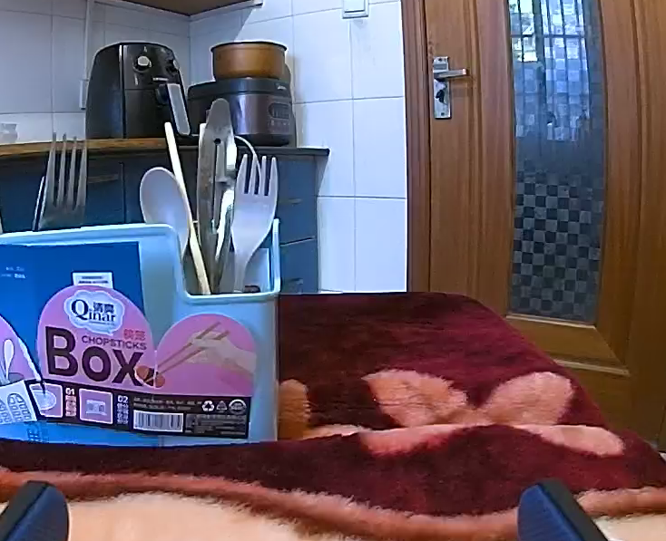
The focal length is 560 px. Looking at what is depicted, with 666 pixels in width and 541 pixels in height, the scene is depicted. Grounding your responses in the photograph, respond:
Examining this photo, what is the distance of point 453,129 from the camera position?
4.915 ft

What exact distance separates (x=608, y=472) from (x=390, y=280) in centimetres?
143.6

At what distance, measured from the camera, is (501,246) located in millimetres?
1499

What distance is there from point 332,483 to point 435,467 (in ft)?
0.17

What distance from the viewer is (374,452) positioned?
262mm

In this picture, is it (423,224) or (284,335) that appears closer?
(284,335)

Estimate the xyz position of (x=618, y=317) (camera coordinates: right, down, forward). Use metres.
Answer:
(0.777, 0.111, 1.369)

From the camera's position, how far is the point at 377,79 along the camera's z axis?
157.2 centimetres

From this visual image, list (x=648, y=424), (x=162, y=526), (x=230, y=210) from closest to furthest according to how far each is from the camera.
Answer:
(x=162, y=526) < (x=230, y=210) < (x=648, y=424)

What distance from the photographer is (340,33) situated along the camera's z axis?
5.236ft

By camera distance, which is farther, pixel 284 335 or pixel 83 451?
pixel 284 335

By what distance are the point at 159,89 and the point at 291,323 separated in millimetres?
1022

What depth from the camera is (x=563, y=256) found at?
56.24 inches

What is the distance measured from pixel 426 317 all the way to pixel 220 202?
25.1cm

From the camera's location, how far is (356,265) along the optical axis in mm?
1707

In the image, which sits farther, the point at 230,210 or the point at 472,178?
the point at 472,178

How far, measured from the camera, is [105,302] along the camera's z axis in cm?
25.0

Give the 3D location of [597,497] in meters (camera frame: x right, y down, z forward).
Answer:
(0.121, 0.098, 0.215)

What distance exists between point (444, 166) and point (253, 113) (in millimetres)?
551

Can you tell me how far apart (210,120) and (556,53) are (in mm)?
1318

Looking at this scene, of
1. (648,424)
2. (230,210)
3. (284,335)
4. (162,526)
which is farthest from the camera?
(648,424)

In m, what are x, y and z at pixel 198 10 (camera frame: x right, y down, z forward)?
(-0.448, -0.917, 1.750)

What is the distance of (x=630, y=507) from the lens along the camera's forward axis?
20.4 centimetres
